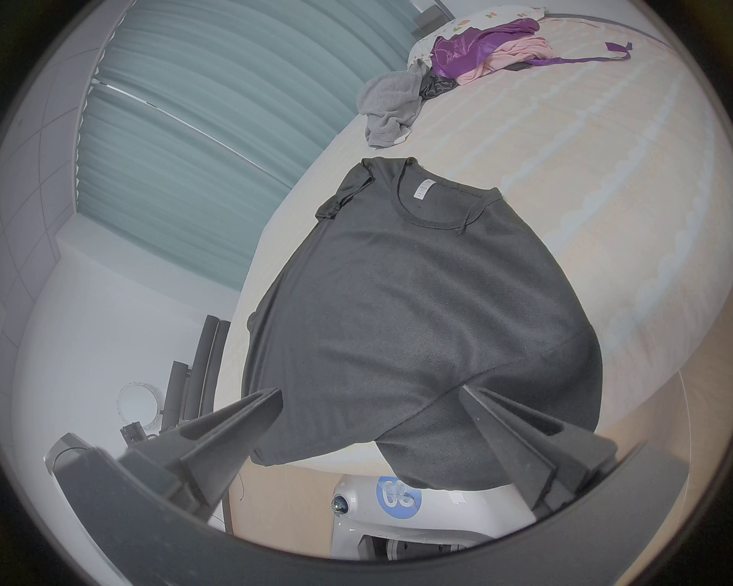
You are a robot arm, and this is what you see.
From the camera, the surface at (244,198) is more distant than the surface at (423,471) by 137.3 centimeters.
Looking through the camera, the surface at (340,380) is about 20.8 centimeters away.
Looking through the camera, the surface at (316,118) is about 111.3 centimeters away.
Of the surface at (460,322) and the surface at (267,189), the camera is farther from the surface at (267,189).
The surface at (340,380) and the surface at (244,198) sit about 189.6 centimeters from each other.
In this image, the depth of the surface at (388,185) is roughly 29.5 centimeters.
